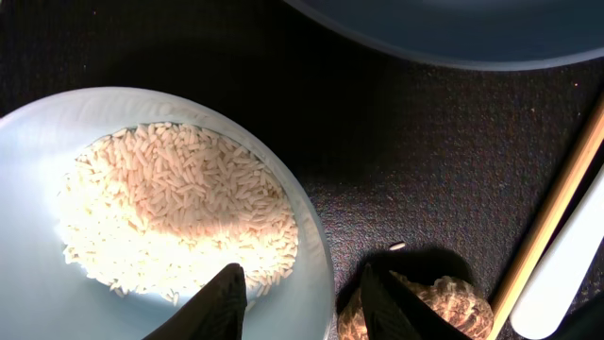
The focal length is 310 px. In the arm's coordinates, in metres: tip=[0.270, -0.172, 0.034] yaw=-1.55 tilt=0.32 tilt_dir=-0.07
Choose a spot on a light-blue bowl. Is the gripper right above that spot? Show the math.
Light-blue bowl: at (58, 305)
Going straight down, the gripper lands at: (299, 246)
Error right in the image ≈ -0.093 m
Error up in the image ≈ -0.023 m
Image right, in the arm's axes = (cos(yaw), sin(yaw)) = (cos(-1.55), sin(-1.55)) = (0.021, -1.000)
Image up, in the arm's axes = (-sin(yaw), cos(yaw)) = (1.000, 0.021)
Move = error right × image right + error up × image up = -0.093 × (0.021, -1.000) + (-0.023) × (1.000, 0.021) = (-0.025, 0.093) m
Goal = tip + move = (0.270, -0.172) + (-0.025, 0.093) = (0.245, -0.079) m
Length of the move = √((-0.025)² + 0.093²) = 0.096 m
Lined up (within 0.02 m)? 0.096 ≥ 0.02, so no
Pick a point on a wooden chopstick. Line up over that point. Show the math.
Wooden chopstick: at (561, 194)
Going straight down, the gripper lands at: (299, 246)
Error right in the image ≈ 0.111 m
Error up in the image ≈ 0.020 m
Image right, in the arm's axes = (cos(yaw), sin(yaw)) = (cos(-1.55), sin(-1.55)) = (0.021, -1.000)
Image up, in the arm's axes = (-sin(yaw), cos(yaw)) = (1.000, 0.021)
Move = error right × image right + error up × image up = 0.111 × (0.021, -1.000) + 0.020 × (1.000, 0.021) = (0.022, -0.111) m
Goal = tip + move = (0.270, -0.172) + (0.022, -0.111) = (0.292, -0.283) m
Length of the move = √(0.022² + (-0.111)²) = 0.113 m
Lined up to begin with (within 0.02 m)? 0.113 ≥ 0.02, so no
